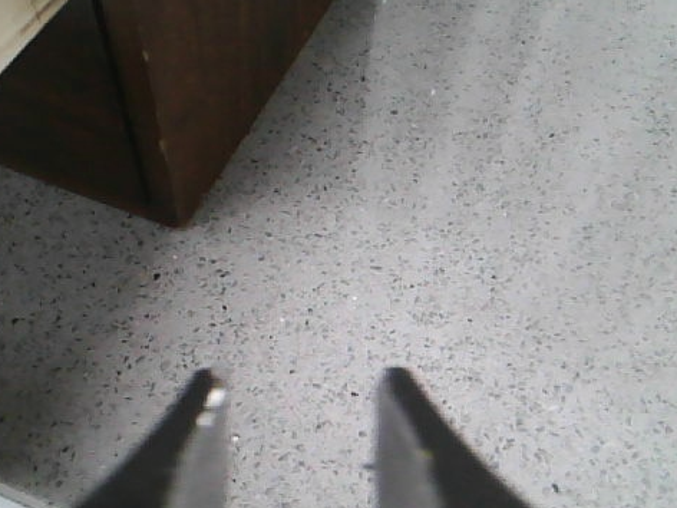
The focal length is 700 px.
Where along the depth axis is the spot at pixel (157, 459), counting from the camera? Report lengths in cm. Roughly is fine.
8 cm
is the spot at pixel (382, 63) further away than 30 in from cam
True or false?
false
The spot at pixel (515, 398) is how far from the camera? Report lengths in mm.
257 mm
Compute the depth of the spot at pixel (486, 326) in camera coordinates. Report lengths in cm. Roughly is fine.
27 cm
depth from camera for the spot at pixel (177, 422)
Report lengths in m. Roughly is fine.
0.09 m
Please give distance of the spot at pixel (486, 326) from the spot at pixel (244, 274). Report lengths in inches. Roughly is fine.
4 in
